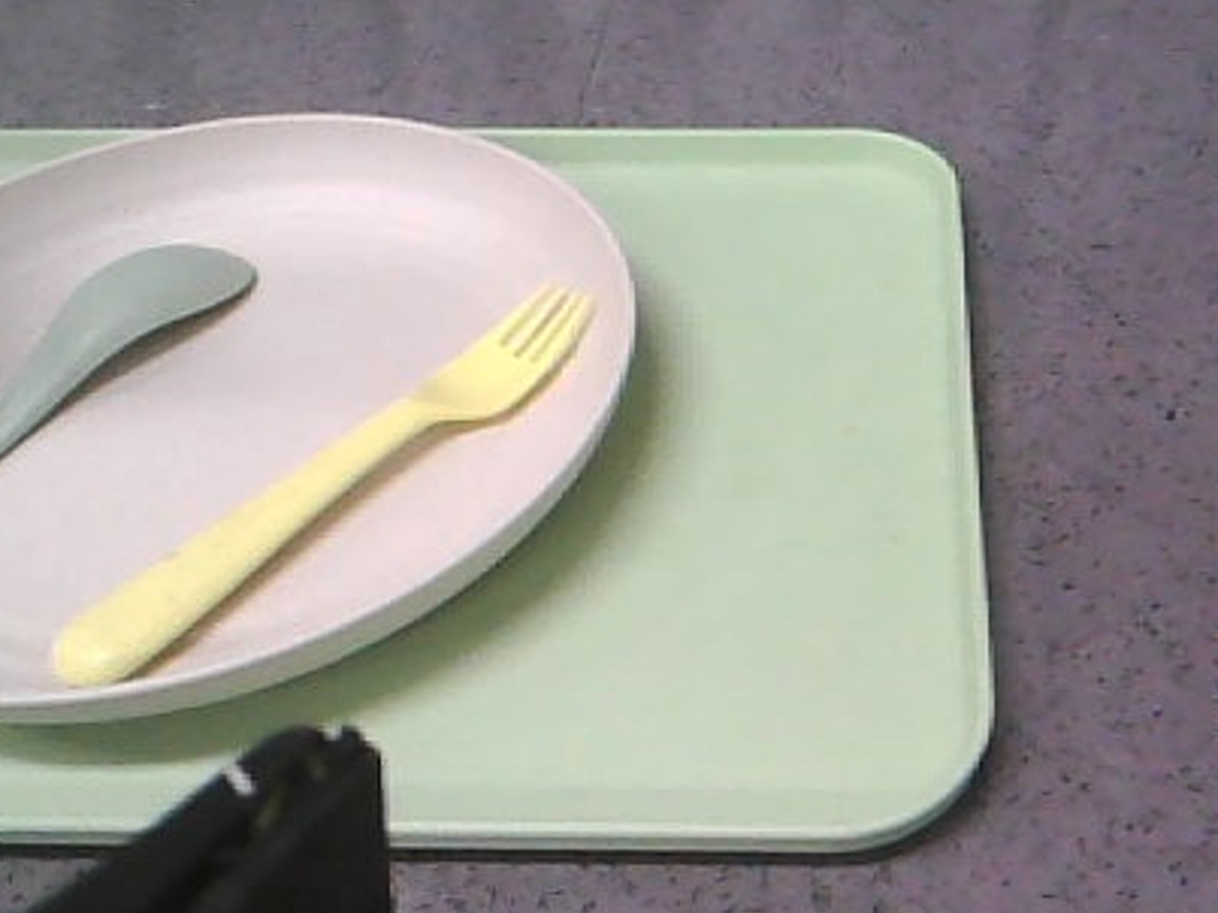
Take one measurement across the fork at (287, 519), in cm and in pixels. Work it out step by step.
Actual span ~ 15.8 cm
Edges: (65, 676), (594, 303)
Span in the image = sqrt((594 - 65)**2 + (676 - 303)**2) = 647 px
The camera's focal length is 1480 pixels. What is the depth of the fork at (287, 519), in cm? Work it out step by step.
Depth = focal length * actual span / span in the image = 1480 * 15.8 / 647 = 36.1 cm
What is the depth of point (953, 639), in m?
0.340
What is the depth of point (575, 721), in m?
0.326
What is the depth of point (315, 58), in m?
0.561
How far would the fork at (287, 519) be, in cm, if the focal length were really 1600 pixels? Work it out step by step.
Depth = focal length * actual span / span in the image = 1600 * 15.8 / 647 = 39.1 cm
